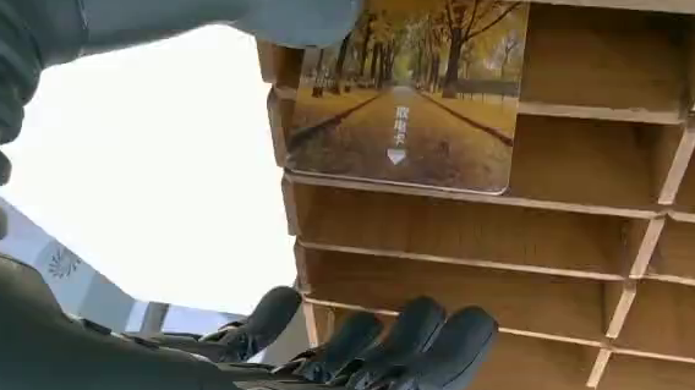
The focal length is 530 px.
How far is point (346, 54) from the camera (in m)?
0.133
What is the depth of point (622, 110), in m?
0.121
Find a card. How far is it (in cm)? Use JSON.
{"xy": [409, 91], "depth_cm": 13.0}
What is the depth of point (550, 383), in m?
0.190
